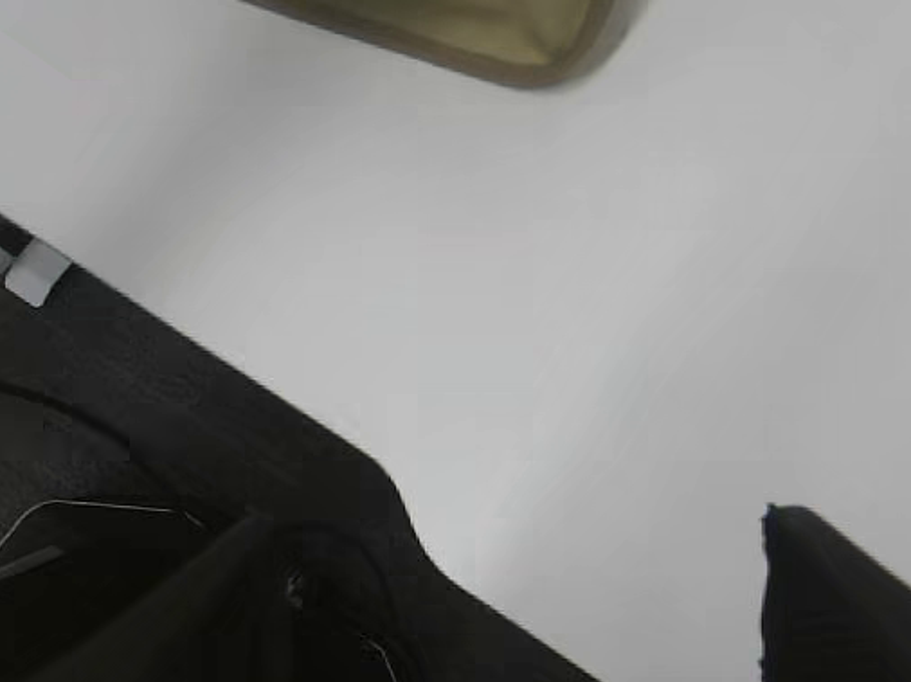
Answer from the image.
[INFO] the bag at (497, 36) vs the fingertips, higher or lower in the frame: higher
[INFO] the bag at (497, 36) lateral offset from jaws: left 0.3 in
